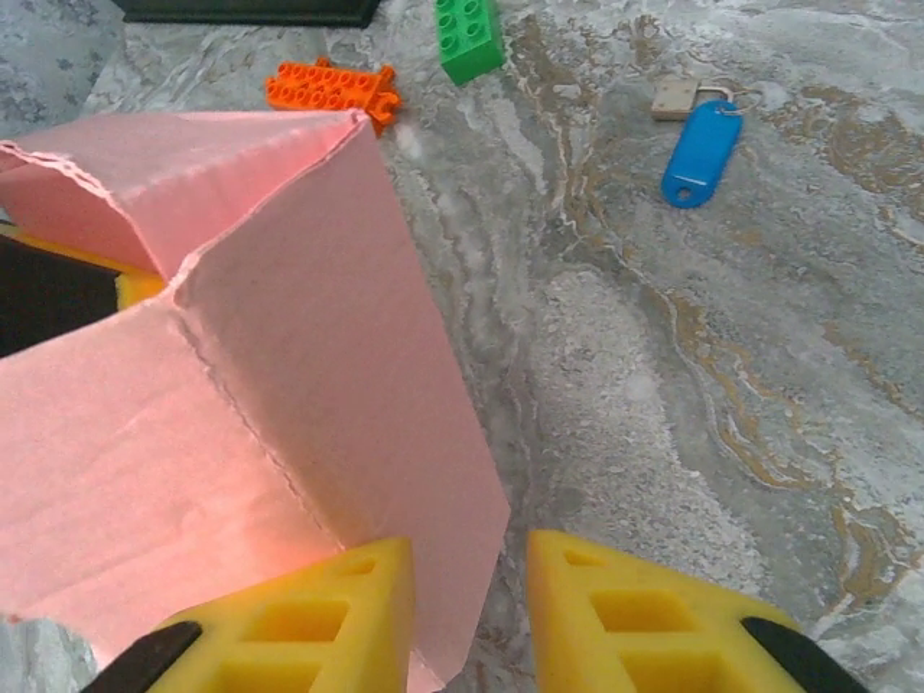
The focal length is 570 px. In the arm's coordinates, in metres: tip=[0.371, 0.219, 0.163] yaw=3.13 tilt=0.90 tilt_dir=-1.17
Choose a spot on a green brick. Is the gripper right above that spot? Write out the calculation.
Green brick: at (467, 22)
Going straight down, the gripper lands at: (642, 557)
Offset right in the picture ≈ -0.053 m
Offset up in the picture ≈ 0.276 m
Picture right, in the arm's axes = (cos(yaw), sin(yaw)) = (cos(3.13), sin(3.13)) = (-1.000, 0.012)
Picture up, in the arm's axes = (-sin(yaw), cos(yaw)) = (-0.012, -1.000)
Move = offset right * picture right + offset up * picture up = -0.053 * (-1.000, 0.012) + 0.276 * (-0.012, -1.000) = (0.050, -0.277) m
Target = tip + move = (0.371, 0.219) + (0.050, -0.277) = (0.421, -0.058) m
Length of the move = sqrt(0.050^2 + (-0.277)^2) = 0.281 m
Lined up (within 0.02 m)? 0.281 >= 0.02, so no
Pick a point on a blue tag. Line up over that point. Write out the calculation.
Blue tag: at (711, 133)
Going straight down, the gripper lands at: (642, 557)
Offset right in the picture ≈ 0.053 m
Offset up in the picture ≈ 0.169 m
Picture right, in the arm's axes = (cos(yaw), sin(yaw)) = (cos(3.13), sin(3.13)) = (-1.000, 0.012)
Picture up, in the arm's axes = (-sin(yaw), cos(yaw)) = (-0.012, -1.000)
Move = offset right * picture right + offset up * picture up = 0.053 * (-1.000, 0.012) + 0.169 * (-0.012, -1.000) = (-0.055, -0.168) m
Target = tip + move = (0.371, 0.219) + (-0.055, -0.168) = (0.316, 0.051) m
Length of the move = sqrt((-0.055)^2 + (-0.168)^2) = 0.177 m
Lined up to begin with (within 0.02 m)? 0.177 >= 0.02, so no
